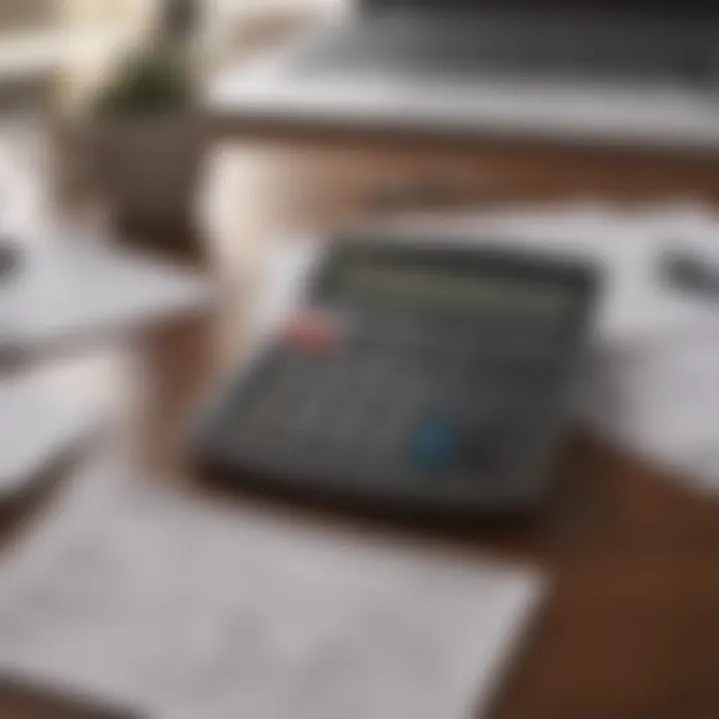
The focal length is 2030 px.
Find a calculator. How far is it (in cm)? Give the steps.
Location: (410, 380)
Opposite edges: (195, 449), (590, 318)
Apparent size = √((590 − 195)² + (449 − 318)²) = 416 px
True size ≈ 16.5 cm
Depth = focal length × true size ÷ apparent size = 2030 × 16.5 ÷ 416 = 80.5 cm
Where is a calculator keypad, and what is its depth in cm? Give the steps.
Location: (379, 406)
Opposite edges: (233, 409), (517, 403)
Apparent size = √((517 − 233)² + (409 − 403)²) = 284 px
True size ≈ 11.1 cm
Depth = focal length × true size ÷ apparent size = 2030 × 11.1 ÷ 284 = 79.3 cm
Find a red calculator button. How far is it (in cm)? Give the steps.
Location: (311, 333)
Opposite edges: (285, 327), (338, 339)
Apparent size = √((338 − 285)² + (339 − 327)²) = 54 px
True size ≈ 2.2 cm
Depth = focal length × true size ÷ apparent size = 2030 × 2.2 ÷ 54 = 82.7 cm
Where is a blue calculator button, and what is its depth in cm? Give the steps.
Location: (435, 444)
Opposite edges: (414, 468), (454, 421)
Apparent size = √((454 − 414)² + (468 − 421)²) = 62 px
True size ≈ 2.3 cm
Depth = focal length × true size ÷ apparent size = 2030 × 2.3 ÷ 62 = 75.3 cm
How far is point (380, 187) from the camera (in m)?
1.07
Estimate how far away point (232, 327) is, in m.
0.89
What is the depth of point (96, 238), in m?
0.99
